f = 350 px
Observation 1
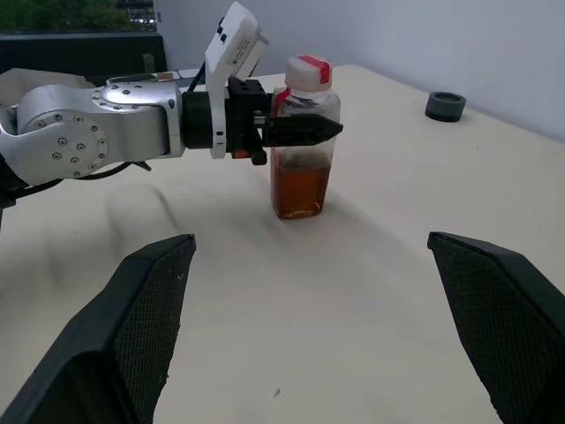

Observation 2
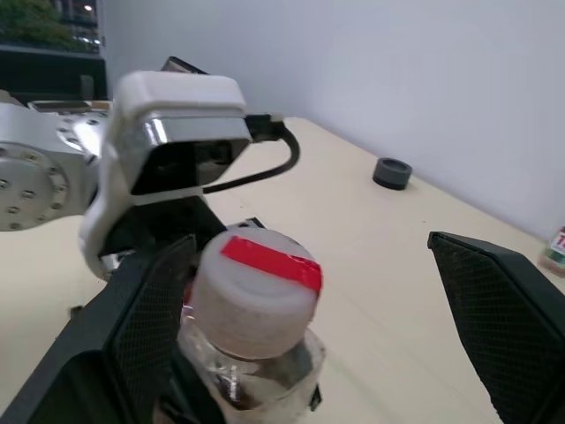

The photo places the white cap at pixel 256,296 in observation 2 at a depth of 10 cm.
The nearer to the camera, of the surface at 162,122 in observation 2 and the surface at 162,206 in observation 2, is the surface at 162,122 in observation 2.
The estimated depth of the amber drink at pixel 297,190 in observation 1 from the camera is 34 cm.
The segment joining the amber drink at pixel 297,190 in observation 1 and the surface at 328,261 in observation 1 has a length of 8 cm.
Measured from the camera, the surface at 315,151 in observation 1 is 31 cm away.
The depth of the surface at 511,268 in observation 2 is 7 cm.
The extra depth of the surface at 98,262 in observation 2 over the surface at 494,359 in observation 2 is 11 cm.
